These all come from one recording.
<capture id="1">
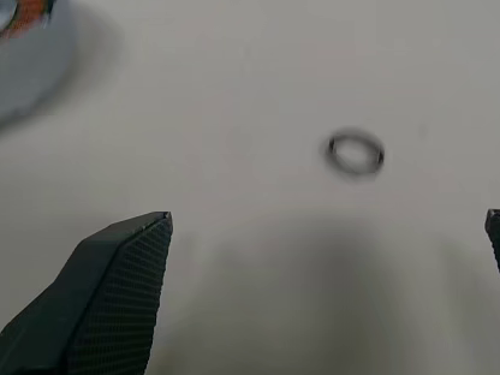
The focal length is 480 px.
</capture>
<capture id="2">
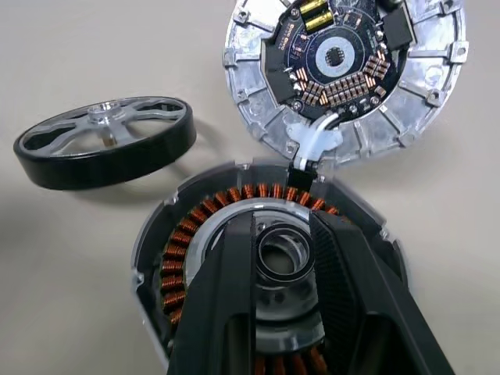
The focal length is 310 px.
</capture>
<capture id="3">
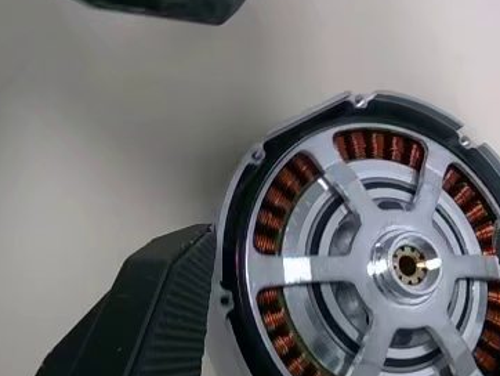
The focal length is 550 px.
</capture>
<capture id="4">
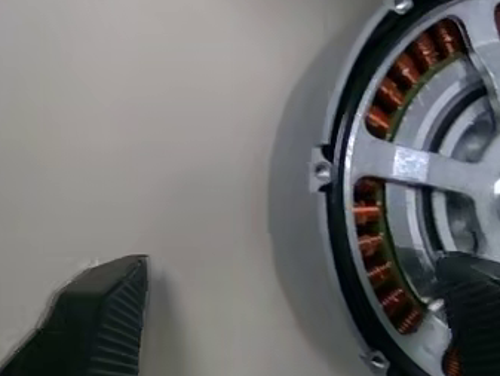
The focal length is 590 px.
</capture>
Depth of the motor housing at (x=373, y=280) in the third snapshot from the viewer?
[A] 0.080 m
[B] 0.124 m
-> B
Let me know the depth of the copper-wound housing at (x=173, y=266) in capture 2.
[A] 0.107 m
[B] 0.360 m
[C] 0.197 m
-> A
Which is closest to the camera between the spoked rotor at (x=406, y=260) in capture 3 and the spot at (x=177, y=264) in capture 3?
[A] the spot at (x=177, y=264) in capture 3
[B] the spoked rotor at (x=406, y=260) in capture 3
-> A
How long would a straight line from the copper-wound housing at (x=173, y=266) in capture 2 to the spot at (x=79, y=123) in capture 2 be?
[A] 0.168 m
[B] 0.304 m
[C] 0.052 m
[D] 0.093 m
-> D
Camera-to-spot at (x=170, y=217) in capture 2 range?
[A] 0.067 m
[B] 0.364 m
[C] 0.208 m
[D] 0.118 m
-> D
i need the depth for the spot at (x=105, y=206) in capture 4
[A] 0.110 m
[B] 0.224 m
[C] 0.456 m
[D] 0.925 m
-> A
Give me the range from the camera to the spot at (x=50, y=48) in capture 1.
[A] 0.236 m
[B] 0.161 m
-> B
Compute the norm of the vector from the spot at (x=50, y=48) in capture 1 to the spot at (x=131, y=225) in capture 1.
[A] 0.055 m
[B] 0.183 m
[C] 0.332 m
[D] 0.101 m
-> D
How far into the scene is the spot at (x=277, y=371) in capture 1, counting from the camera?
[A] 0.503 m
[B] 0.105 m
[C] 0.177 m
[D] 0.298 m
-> B
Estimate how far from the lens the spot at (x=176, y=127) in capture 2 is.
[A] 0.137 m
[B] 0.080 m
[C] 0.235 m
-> A
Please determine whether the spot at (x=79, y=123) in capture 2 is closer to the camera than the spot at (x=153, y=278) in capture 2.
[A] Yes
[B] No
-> B
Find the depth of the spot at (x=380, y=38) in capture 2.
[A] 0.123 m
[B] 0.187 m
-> A
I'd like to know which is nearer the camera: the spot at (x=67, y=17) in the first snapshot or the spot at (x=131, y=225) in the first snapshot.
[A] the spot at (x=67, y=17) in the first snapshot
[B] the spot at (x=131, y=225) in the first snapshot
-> B
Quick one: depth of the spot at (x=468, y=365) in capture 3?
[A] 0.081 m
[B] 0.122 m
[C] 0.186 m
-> B
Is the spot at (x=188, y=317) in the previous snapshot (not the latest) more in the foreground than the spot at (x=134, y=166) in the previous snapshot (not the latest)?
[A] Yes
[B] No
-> A
